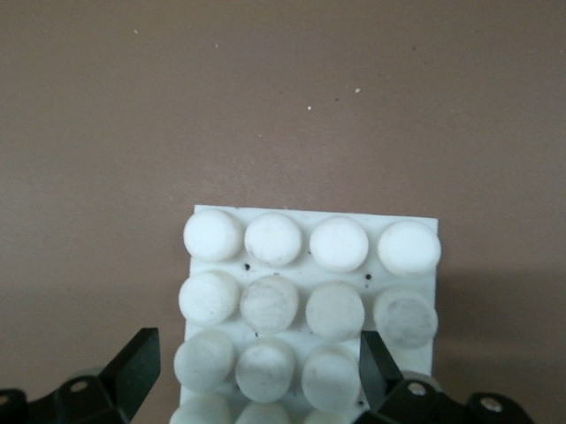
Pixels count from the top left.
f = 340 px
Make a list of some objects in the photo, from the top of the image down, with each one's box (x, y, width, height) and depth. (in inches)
1. white round cap: [183, 209, 60, 52], 6.6 in
2. white round cap: [244, 213, 58, 55], 6.4 in
3. white round cap: [310, 216, 59, 57], 6.2 in
4. white round cap: [378, 220, 63, 57], 6.0 in
5. white round cap: [179, 271, 61, 55], 6.6 in
6. white round cap: [241, 276, 58, 57], 6.3 in
7. white round cap: [306, 282, 59, 60], 6.2 in
8. white round cap: [373, 287, 65, 62], 5.9 in
9. white round cap: [173, 330, 62, 62], 6.4 in
10. white round cap: [235, 338, 59, 65], 6.2 in
11. white round cap: [302, 345, 59, 68], 6.1 in

